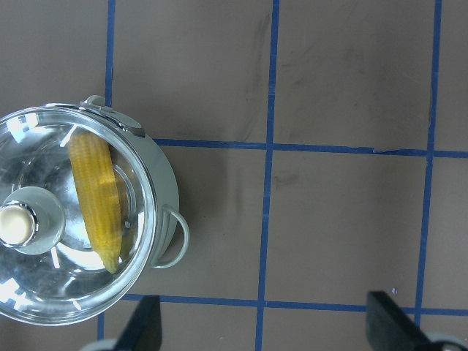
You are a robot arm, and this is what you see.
[request] how much do we translate the arm in the plane at right angles to the fingers to target the corn
[reply] 18.2 centimetres to the left, 0.7 centimetres up
[request] whats the distance gripper tips -> the lid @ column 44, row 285
[reply] about 37.0 centimetres
[request] Project the fingertip-to-corn vector onto the approach axis: how long is it?
[reply] about 25.9 centimetres
